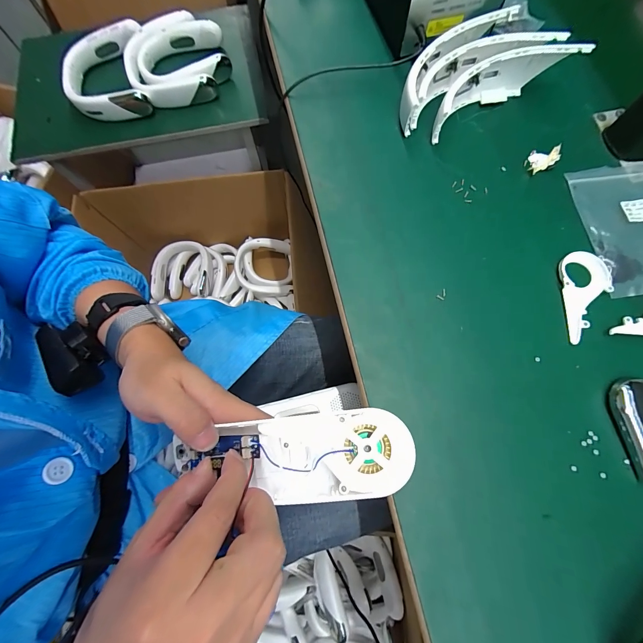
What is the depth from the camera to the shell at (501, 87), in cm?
34.0
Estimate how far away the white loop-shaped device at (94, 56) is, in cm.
70.6
